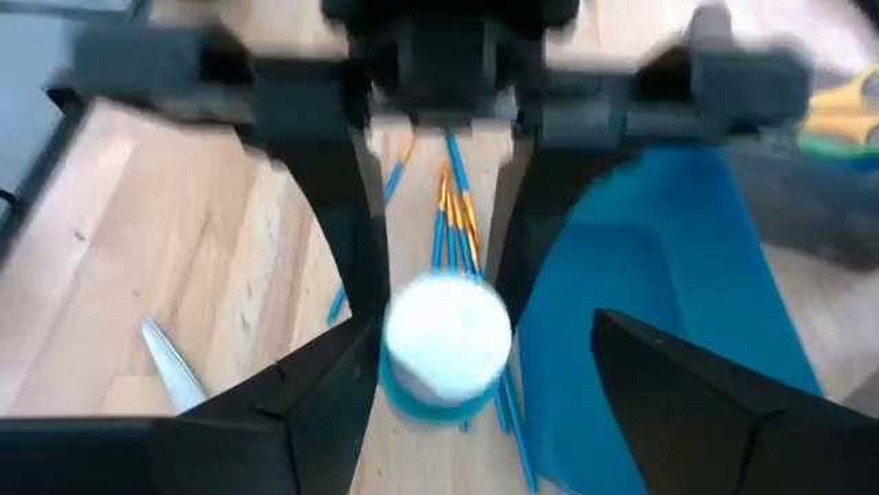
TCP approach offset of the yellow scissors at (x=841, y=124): 225 mm.
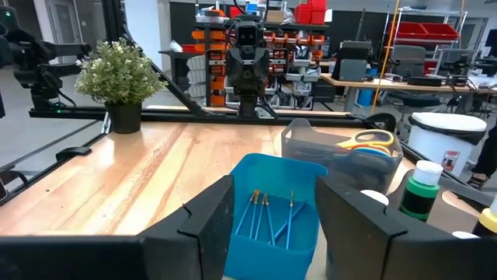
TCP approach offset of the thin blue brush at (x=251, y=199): 248 mm.
